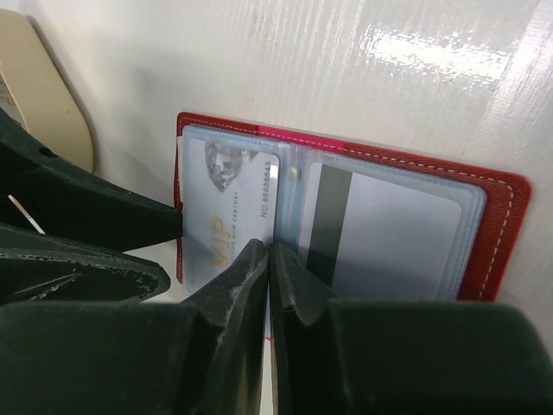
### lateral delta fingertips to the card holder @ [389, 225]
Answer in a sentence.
The lateral move that lines the hand up with the card holder @ [389, 225] is 4.1 centimetres right.

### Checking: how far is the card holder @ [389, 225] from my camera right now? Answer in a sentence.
Looking through the camera, the card holder @ [389, 225] is about 11.4 centimetres away.

